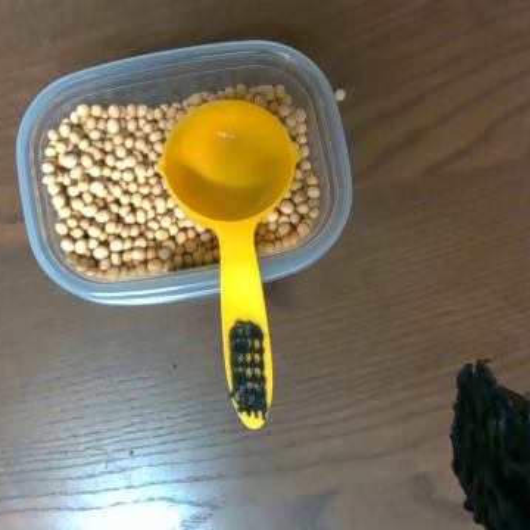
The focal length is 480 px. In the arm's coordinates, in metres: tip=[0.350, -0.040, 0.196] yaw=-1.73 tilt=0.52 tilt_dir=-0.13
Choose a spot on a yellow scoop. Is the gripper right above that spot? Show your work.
Yellow scoop: pixel (228, 153)
Where the gripper would land: (202, 349)
Error right in the image ≈ 0.013 m
Error up in the image ≈ 0.106 m
Image right, in the arm's axes = (cos(yaw), sin(yaw)) = (cos(-1.73), sin(-1.73)) = (-0.159, -0.987)
Image up, in the arm's axes = (-sin(yaw), cos(yaw)) = (0.987, -0.159)
Move = error right · image right + error up · image up = 0.013 · (-0.159, -0.987) + 0.106 · (0.987, -0.159) = (0.103, -0.030) m
New position = tip + move = (0.350, -0.040) + (0.103, -0.030) = (0.453, -0.070) m
Length of the move = √(0.103² + (-0.030)²) = 0.107 m
Lined up (within 0.02 m)? 0.107 ≥ 0.02, so no
